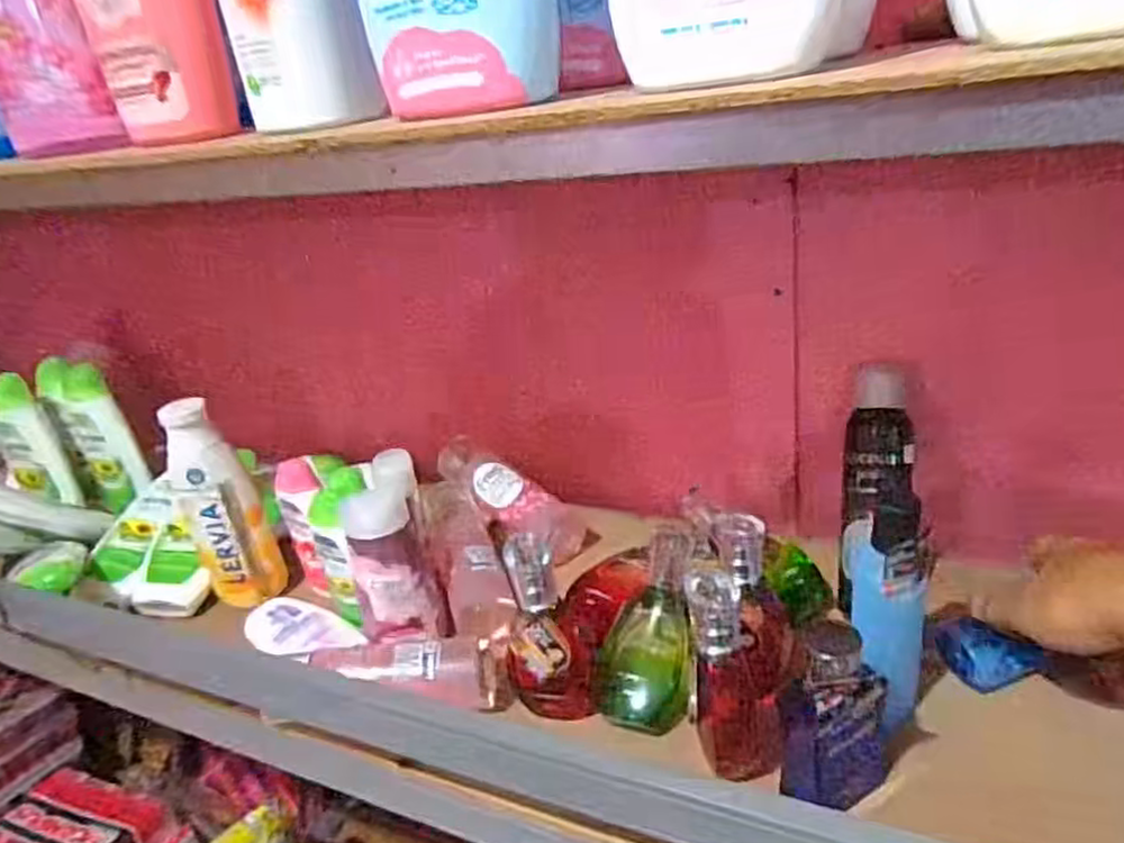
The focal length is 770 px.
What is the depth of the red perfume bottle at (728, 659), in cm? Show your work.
Edges: (721, 565), (736, 781)
Actual size ≈ 12.0 cm
Size in pixels = √((736 − 721)² + (781 − 565)²) = 217 px
Depth = focal length × actual size ÷ size in pixels = 770 × 12.0 ÷ 217 = 42.6 cm
